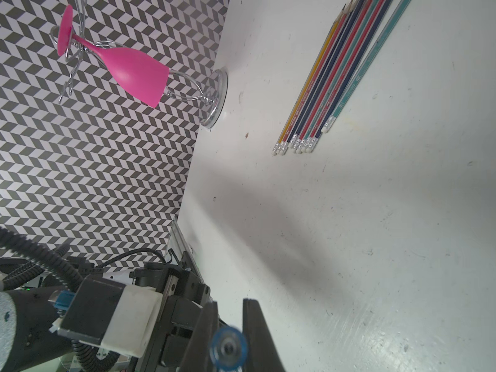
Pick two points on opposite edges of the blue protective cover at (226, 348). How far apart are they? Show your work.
Actual size ~ 1.2 cm
Endpoints: (210, 344), (247, 354)
Size in pixels = sqrt((247 - 210)**2 + (354 - 344)**2) = 38 px
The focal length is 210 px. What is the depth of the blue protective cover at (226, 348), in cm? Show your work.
Depth = focal length * actual size / size in pixels = 210 * 1.2 / 38 = 6.6 cm
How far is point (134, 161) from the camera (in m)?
0.656
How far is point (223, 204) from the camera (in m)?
0.434
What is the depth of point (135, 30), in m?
0.555
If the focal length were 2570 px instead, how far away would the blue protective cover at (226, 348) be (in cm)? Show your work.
Depth = focal length * actual size / size in pixels = 2570 * 1.2 / 38 = 81.2 cm
